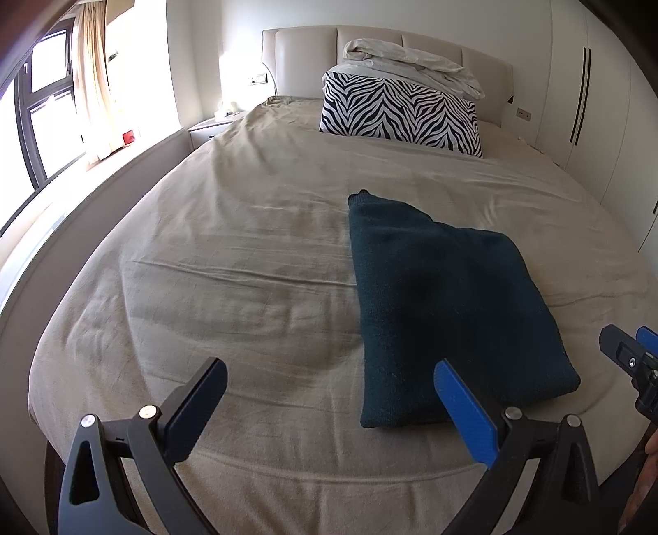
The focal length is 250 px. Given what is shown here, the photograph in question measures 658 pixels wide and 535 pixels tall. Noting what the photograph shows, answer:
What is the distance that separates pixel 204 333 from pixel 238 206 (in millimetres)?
232

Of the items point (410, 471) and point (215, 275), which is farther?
point (215, 275)

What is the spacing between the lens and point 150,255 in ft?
0.939

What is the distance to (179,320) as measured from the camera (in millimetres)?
218

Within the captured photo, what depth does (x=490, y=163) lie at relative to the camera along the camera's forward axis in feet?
1.861

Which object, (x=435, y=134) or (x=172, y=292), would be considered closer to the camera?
(x=172, y=292)

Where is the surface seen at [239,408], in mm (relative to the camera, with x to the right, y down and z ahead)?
(-68, 95, 166)

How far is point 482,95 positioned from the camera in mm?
606

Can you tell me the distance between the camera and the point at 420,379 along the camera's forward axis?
16.7 centimetres

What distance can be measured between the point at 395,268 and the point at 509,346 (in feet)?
0.454

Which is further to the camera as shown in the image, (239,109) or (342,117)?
(239,109)

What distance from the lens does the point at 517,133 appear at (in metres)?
1.321

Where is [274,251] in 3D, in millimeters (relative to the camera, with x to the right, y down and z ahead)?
(-63, -37, 285)

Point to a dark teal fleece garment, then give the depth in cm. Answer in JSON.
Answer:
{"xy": [444, 305], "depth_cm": 21.8}

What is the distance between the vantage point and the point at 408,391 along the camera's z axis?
0.160 m

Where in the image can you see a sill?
[103,177]

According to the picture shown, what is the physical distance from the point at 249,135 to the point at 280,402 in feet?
2.591

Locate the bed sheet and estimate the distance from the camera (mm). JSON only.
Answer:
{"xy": [230, 264], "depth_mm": 275}

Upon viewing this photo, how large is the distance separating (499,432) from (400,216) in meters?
0.294

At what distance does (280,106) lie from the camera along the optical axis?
1.171 metres
